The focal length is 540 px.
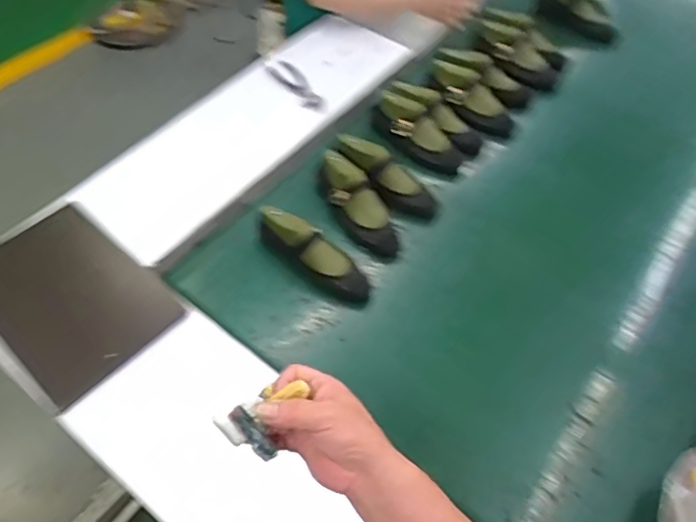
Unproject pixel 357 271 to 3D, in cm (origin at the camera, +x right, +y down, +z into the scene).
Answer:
(1.7, 1.9, 96.0)

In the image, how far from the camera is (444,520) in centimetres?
46.2

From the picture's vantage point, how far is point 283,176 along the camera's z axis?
3.439 ft

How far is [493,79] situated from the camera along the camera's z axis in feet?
4.091

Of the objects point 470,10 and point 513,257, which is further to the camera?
point 470,10

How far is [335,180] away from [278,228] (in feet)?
0.547

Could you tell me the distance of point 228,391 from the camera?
79.3 cm

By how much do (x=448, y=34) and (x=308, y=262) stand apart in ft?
2.396

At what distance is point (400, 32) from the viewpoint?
1371 mm

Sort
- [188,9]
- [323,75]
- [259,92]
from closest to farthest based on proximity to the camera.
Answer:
[259,92] → [323,75] → [188,9]

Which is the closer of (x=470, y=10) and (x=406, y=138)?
(x=406, y=138)

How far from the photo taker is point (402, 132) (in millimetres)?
1165

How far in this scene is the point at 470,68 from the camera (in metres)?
1.196

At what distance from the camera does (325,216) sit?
105.3 centimetres

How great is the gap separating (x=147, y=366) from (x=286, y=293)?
0.265m

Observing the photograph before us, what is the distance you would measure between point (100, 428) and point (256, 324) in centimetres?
29.7

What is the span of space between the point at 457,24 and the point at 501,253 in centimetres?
59.9

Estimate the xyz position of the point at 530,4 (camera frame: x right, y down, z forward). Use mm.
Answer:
(534, -754, 1631)

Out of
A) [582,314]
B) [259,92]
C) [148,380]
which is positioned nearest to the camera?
[148,380]

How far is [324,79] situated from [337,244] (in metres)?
0.586

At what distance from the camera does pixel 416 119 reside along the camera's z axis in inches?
45.39

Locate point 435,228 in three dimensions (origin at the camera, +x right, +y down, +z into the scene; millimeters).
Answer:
(172, -65, 1087)

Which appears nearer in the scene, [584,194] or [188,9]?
[584,194]
